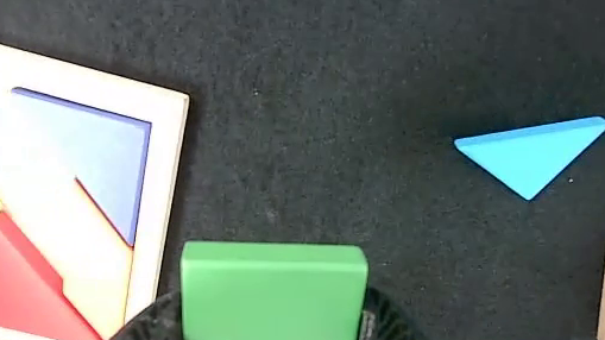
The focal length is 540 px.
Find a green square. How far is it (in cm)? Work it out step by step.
Position in the image: (270, 309)
Edges: (183, 320), (357, 325)
Apparent size = √((357 − 183)² + (325 − 320)²) = 174 px
Real size ≈ 3.9 cm
Depth = focal length × real size / apparent size = 540 × 3.9 / 174 = 12.1 cm
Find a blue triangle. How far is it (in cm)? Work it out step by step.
Position in the image: (523, 157)
Edges: (531, 128), (541, 189)
Apparent size = √((541 − 531)² + (189 − 128)²) = 62 px
Real size ≈ 2.2 cm
Depth = focal length × real size / apparent size = 540 × 2.2 / 62 = 19.2 cm
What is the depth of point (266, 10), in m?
0.176
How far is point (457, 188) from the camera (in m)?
0.197
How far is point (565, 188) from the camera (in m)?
0.195
